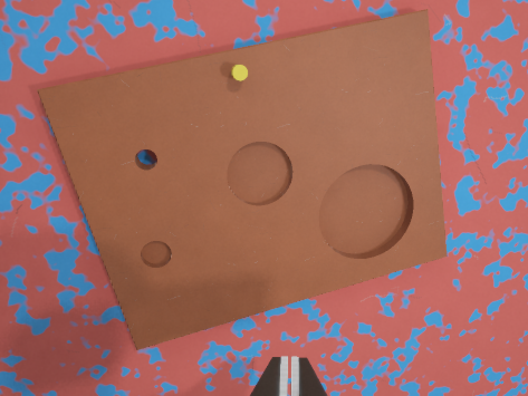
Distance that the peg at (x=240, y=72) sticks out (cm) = 0.7
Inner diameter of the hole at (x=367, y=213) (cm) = 4.2
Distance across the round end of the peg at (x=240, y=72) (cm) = 0.5
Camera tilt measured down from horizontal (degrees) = 69
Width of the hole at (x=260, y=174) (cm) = 2.5
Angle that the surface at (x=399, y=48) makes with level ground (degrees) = 0
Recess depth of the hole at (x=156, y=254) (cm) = 0.3
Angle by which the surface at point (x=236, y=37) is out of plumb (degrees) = 90
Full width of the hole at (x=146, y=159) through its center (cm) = 0.8
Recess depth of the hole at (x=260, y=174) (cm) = 0.3
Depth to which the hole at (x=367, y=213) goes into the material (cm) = 0.5
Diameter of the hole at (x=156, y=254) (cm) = 1.1
